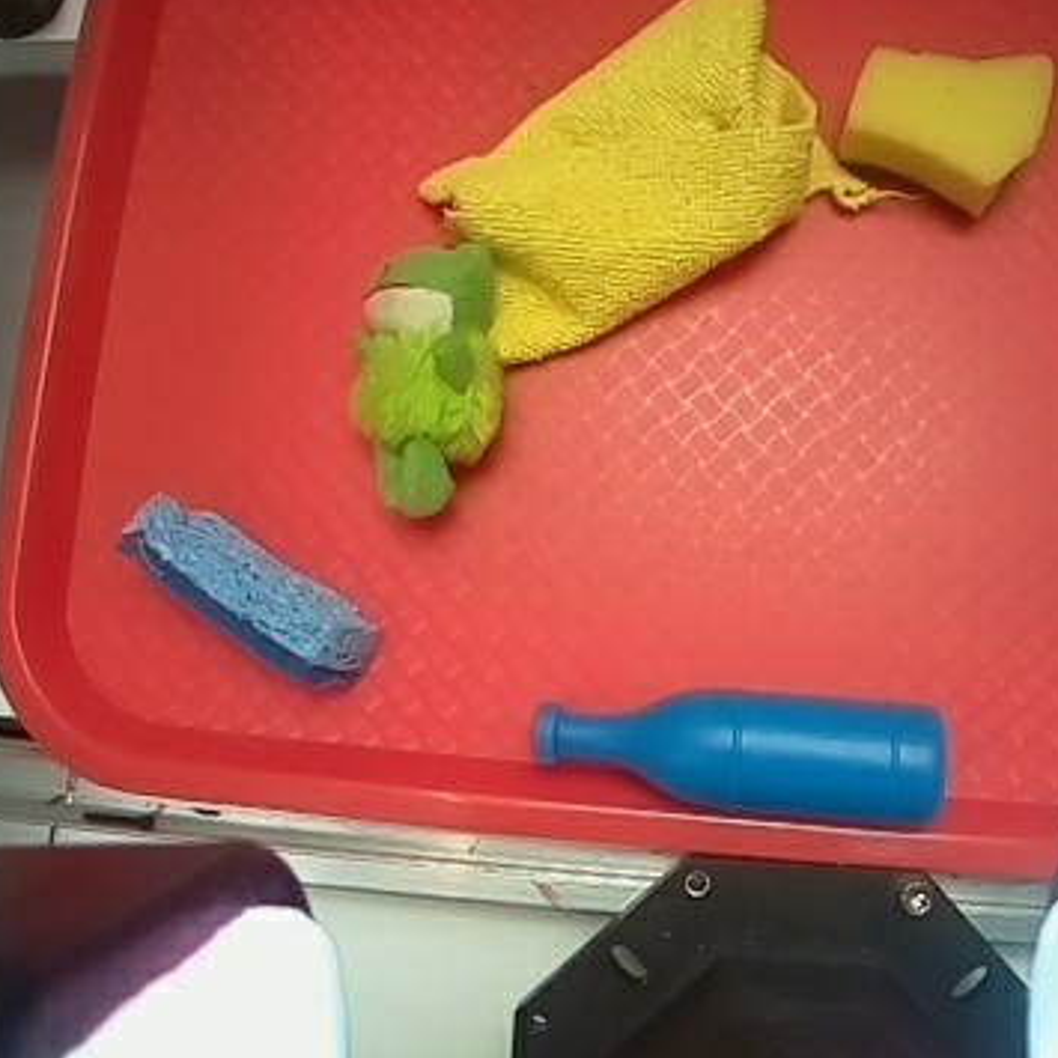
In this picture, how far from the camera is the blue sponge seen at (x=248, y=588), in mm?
279 mm
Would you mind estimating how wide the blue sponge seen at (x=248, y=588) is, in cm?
2.6 cm
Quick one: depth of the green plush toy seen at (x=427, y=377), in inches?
10.7 in
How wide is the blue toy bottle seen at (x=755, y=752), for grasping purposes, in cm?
3.1 cm
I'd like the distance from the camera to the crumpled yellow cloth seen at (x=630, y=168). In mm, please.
287 mm
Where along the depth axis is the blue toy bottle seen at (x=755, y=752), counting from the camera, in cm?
26.2 cm
